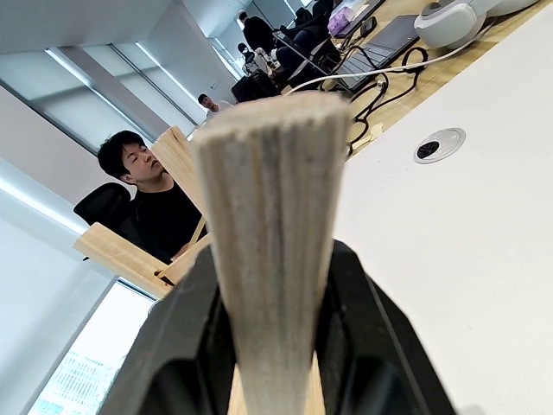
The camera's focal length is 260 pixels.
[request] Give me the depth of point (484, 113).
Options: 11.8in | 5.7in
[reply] 11.8in
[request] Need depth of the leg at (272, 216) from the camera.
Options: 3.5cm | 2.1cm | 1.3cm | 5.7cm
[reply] 5.7cm
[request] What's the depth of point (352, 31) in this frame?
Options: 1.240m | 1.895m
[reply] 1.240m
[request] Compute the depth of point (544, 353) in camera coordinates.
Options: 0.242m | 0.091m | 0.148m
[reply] 0.148m
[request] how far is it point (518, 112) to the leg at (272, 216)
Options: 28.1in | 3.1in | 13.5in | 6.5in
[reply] 13.5in
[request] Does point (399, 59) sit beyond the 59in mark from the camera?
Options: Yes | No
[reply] No
